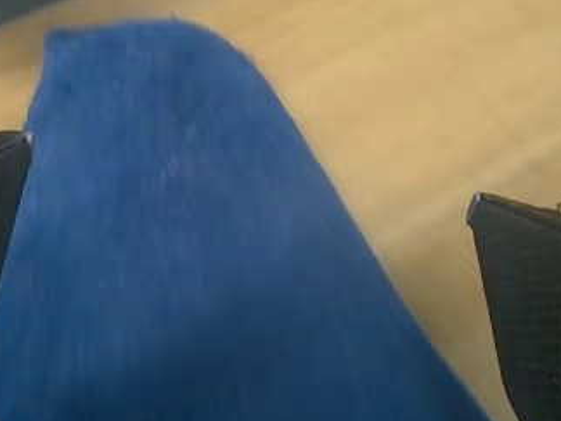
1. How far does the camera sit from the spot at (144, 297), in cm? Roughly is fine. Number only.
15
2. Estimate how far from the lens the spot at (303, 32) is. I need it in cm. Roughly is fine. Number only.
24
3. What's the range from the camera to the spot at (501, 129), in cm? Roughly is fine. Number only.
22
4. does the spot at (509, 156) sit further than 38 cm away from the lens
no
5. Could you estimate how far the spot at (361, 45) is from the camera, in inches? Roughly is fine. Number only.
9
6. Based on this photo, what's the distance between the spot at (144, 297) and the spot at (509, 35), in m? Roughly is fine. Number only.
0.16
